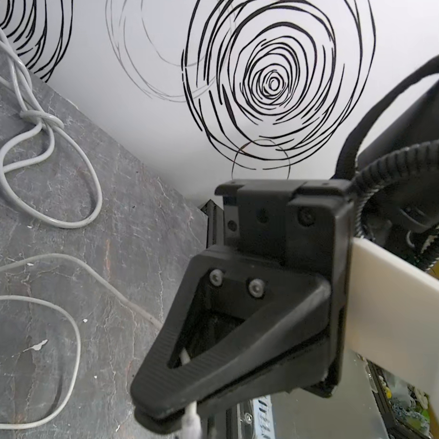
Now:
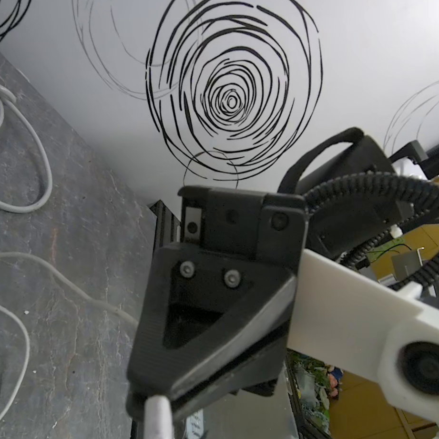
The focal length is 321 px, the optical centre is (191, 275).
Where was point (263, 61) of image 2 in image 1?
[303, 32]
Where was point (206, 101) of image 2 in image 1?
[246, 89]
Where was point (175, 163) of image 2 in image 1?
[221, 159]
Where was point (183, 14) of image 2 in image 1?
[213, 5]
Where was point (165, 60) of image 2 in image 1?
[199, 57]
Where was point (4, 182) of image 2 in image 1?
[58, 202]
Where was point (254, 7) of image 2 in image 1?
out of view
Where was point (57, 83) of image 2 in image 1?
[102, 104]
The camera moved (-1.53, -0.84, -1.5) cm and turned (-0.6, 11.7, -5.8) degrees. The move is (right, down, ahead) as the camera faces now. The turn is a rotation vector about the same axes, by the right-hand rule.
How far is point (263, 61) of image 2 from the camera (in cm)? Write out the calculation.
In image 1: (303, 32)
Lens distortion: small, but non-square pixels can throw off triangulation
Depth: about 55.5 cm
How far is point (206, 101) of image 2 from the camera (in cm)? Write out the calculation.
In image 1: (246, 89)
Lens distortion: small, but non-square pixels can throw off triangulation
Depth: about 59.1 cm
